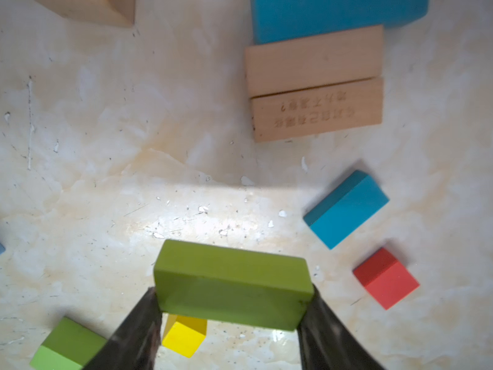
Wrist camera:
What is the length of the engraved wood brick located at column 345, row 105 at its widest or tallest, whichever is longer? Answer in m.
0.076 metres
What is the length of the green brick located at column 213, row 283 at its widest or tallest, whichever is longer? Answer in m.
0.061 metres
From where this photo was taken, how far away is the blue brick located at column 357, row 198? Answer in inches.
5.4 inches
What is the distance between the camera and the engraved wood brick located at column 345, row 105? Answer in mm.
120 millimetres
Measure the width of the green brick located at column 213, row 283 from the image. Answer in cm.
3.0 centimetres
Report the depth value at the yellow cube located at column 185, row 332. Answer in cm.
14.9 centimetres
